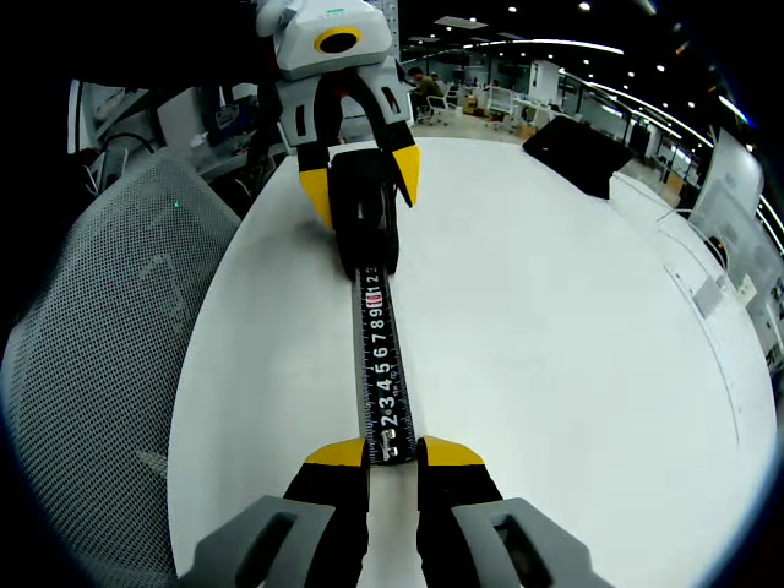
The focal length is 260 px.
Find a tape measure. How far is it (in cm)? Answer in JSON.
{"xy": [390, 435], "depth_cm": 11.7}
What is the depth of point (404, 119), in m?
0.16
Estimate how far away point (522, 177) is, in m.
0.33
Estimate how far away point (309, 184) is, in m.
0.17
